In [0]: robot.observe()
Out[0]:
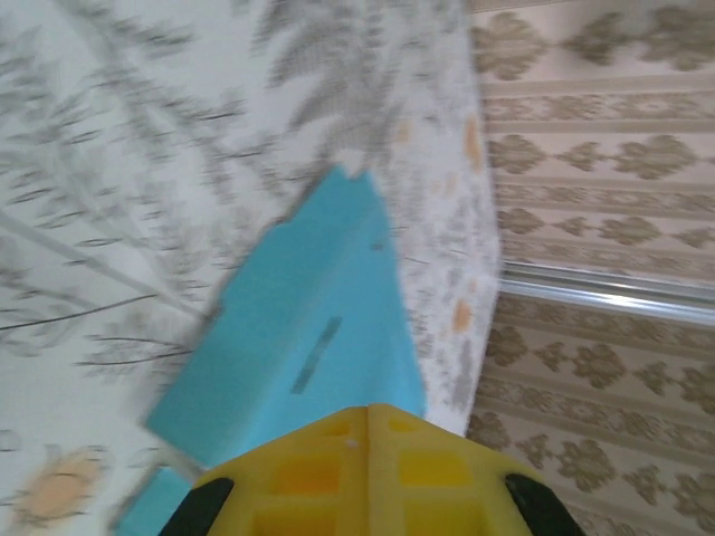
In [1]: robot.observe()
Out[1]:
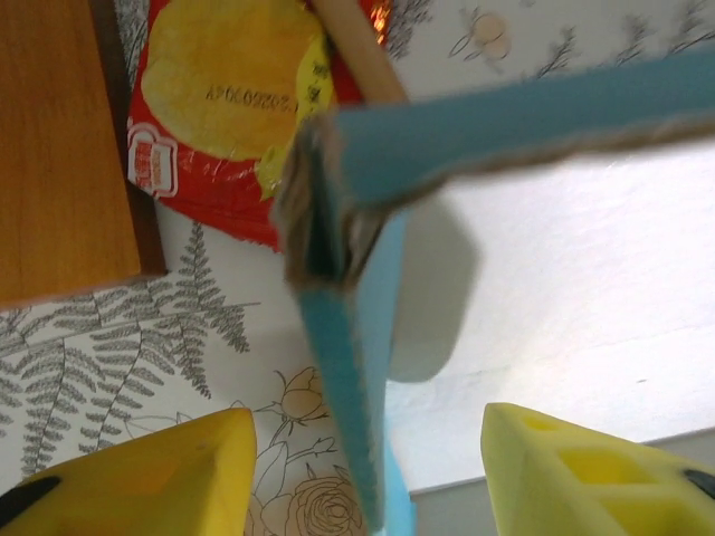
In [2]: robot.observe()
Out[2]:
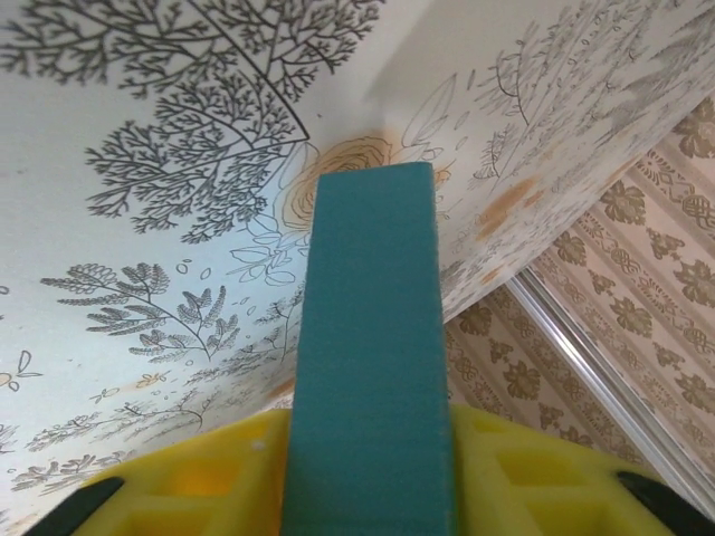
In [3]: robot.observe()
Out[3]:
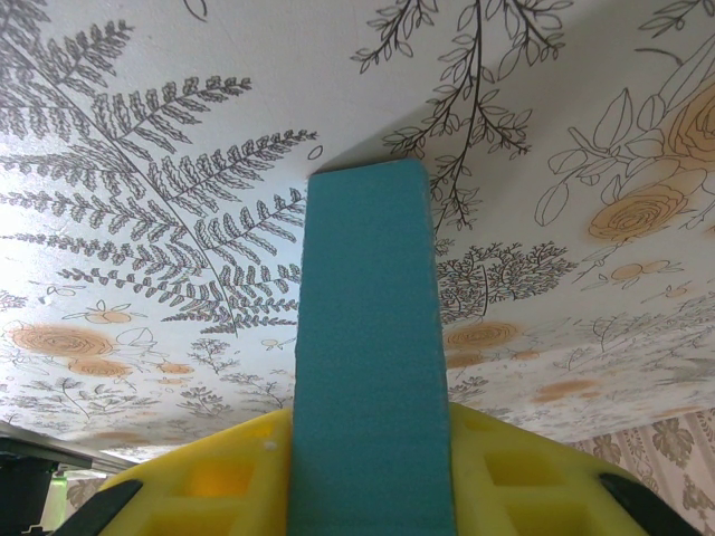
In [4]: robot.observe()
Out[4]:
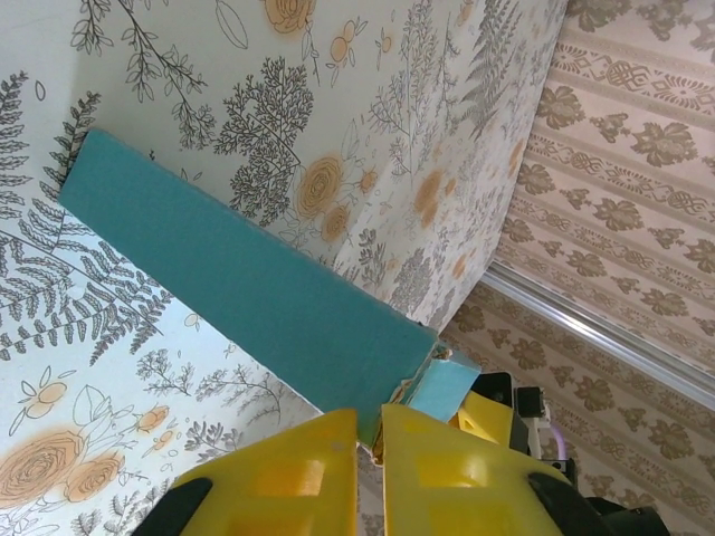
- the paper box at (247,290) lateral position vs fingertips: left by 3.0 centimeters
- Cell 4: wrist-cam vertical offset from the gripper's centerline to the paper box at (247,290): up by 2.0 centimeters
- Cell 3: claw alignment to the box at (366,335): left by 0.1 centimeters / up by 2.3 centimeters
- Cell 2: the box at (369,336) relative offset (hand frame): left by 0.0 centimeters / up by 2.3 centimeters / forward by 0.1 centimeters
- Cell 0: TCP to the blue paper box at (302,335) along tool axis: 6.4 centimeters
